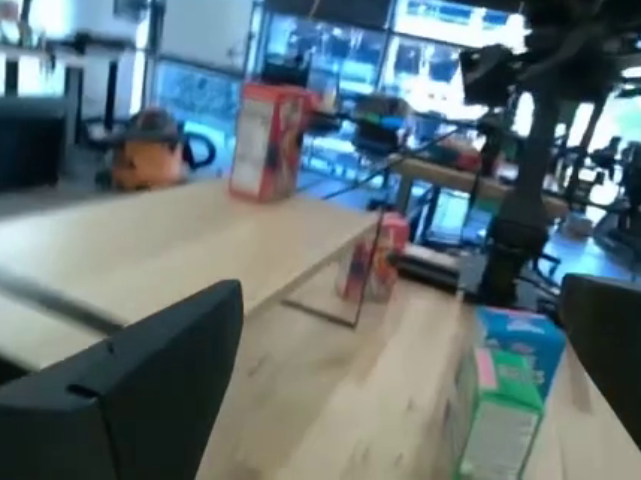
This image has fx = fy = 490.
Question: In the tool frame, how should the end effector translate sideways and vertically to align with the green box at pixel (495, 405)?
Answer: Move 7.9 cm right and 16.7 cm down.

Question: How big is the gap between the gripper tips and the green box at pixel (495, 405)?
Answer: The gap is 24.1 cm.

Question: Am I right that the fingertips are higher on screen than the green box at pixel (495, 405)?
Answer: Yes.

